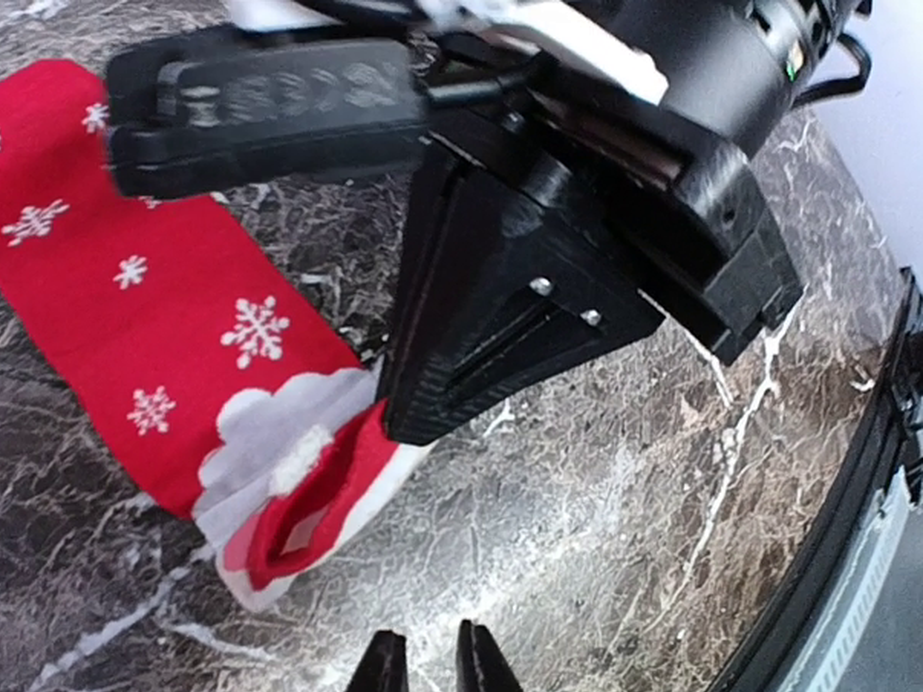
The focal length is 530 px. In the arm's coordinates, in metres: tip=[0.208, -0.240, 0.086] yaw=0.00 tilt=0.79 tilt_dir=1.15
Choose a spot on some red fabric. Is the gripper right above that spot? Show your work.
Red fabric: at (23, 144)
Where the gripper would land: (338, 593)
Gap right in the picture ≈ -0.135 m
Gap up in the picture ≈ 0.153 m
Picture right, in the arm's axes = (cos(yaw), sin(yaw)) = (cos(0.00), sin(0.00)) = (1.000, 0.000)
Picture up, in the arm's axes = (-sin(yaw), cos(yaw)) = (0.000, 1.000)
Move = gap right × picture right + gap up × picture up = -0.135 × (1.000, 0.000) + 0.153 × (0.000, 1.000) = (-0.135, 0.153) m
New position = tip + move = (0.208, -0.240) + (-0.135, 0.153) = (0.073, -0.087) m
Length of the move = √((-0.135)² + 0.153²) = 0.204 m
Lined up (within 0.02 m)? 0.204 ≥ 0.02, so no
